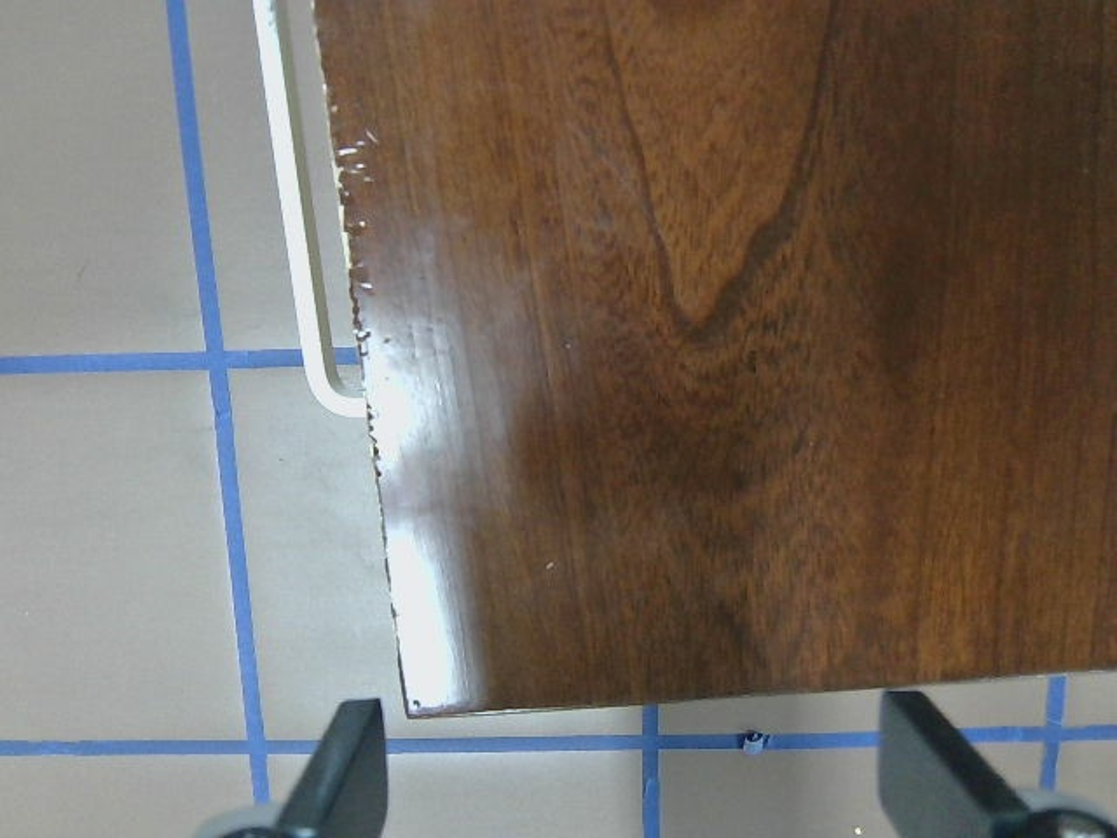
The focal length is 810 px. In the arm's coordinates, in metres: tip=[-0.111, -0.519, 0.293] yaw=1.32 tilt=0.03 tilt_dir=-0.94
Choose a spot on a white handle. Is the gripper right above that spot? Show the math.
White handle: at (297, 208)
Where the gripper would land: (611, 567)
Offset right in the image ≈ -0.107 m
Offset up in the image ≈ 0.117 m
Image right, in the arm's axes = (cos(yaw), sin(yaw)) = (cos(1.32), sin(1.32)) = (0.248, 0.969)
Image up, in the arm's axes = (-sin(yaw), cos(yaw)) = (-0.969, 0.248)
Move = offset right · image right + offset up · image up = -0.107 · (0.248, 0.969) + 0.117 · (-0.969, 0.248) = (-0.140, -0.075) m
New position = tip + move = (-0.111, -0.519) + (-0.140, -0.075) = (-0.251, -0.594) m
Length of the move = √((-0.140)² + (-0.075)²) = 0.159 m
Lined up (within 0.02 m)? 0.159 ≥ 0.02, so no
